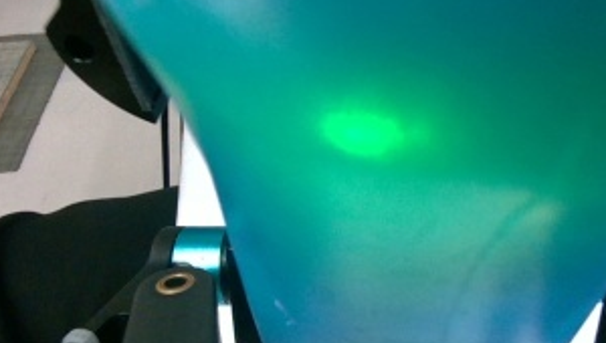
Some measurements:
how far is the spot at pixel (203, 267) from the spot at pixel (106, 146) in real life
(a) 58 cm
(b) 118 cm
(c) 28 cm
b
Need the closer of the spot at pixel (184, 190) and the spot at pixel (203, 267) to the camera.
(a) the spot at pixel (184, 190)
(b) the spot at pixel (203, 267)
b
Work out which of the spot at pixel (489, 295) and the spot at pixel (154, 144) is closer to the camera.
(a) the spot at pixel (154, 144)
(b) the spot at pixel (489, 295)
b
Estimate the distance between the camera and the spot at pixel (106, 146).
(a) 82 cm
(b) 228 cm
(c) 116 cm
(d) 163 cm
c
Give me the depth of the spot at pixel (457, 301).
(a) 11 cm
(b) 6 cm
b
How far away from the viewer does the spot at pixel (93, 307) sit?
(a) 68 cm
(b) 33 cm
b
